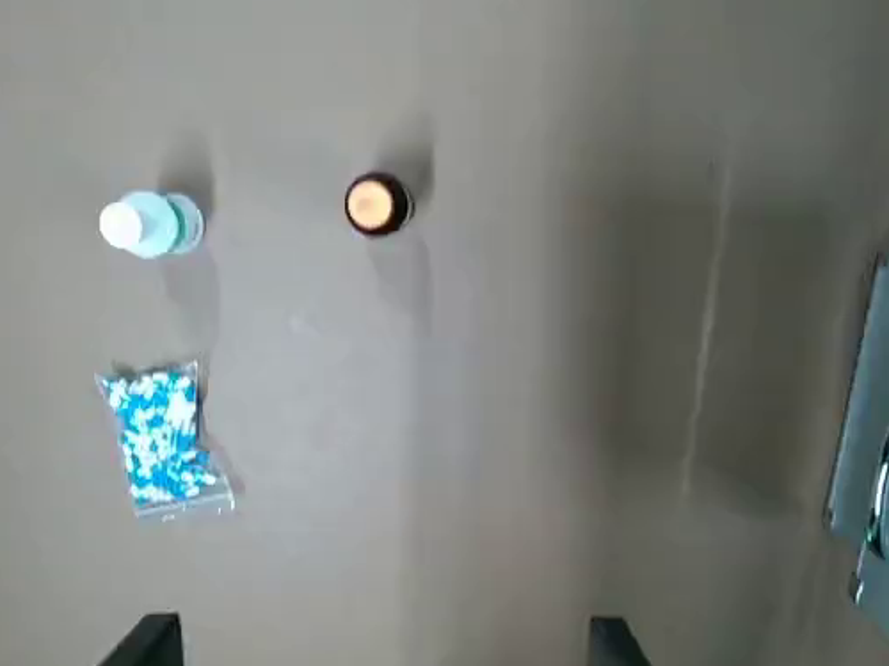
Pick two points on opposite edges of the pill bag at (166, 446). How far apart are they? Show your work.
Physical size ≈ 12.8 cm
Edges: (147, 371), (183, 510)
Size in the image = √((183 - 147)² + (510 - 371)²) = 144 px
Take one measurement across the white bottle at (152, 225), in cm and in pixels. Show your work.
Physical size ≈ 4.6 cm
Edges: (152, 192), (152, 258)
Size in the image = 258 - 192 = 66 px
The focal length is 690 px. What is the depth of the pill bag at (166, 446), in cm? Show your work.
Distance = focal length · physical size / size in the image = 690 · 12.8 / 144 = 61.3 cm
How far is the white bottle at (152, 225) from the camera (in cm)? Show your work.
Distance = focal length · physical size / size in the image = 690 · 4.6 / 66 = 48.1 cm
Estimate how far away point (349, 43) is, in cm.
51.4
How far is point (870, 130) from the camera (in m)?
0.51
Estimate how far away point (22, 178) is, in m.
0.55
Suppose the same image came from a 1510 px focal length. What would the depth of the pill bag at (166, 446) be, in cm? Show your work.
Distance = focal length · physical size / size in the image = 1510 · 12.8 / 144 = 134.2 cm
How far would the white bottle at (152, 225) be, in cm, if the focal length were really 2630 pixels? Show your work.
Distance = focal length · physical size / size in the image = 2630 · 4.6 / 66 = 183.3 cm
